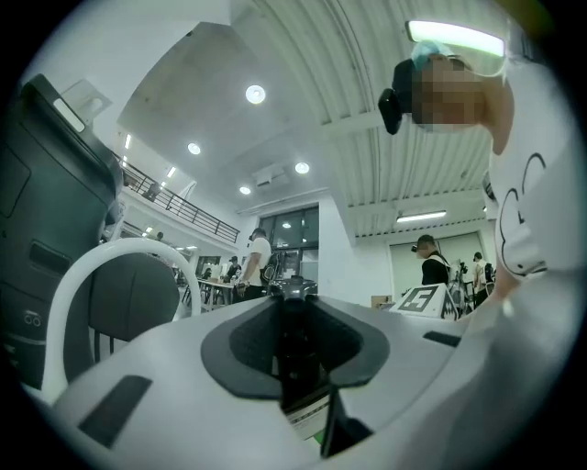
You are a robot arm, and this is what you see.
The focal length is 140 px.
The point at (402, 170) to the point at (260, 162), how far?
Options: 129 cm | 198 cm | 305 cm | 470 cm

470 cm

Estimate the camera's range to the point at (306, 116).
Options: 257 cm | 120 cm | 548 cm

120 cm

Looking at this photo, would you say the point at (193, 170) is nearer to the camera than the point at (404, 282)?
Options: Yes | No

No

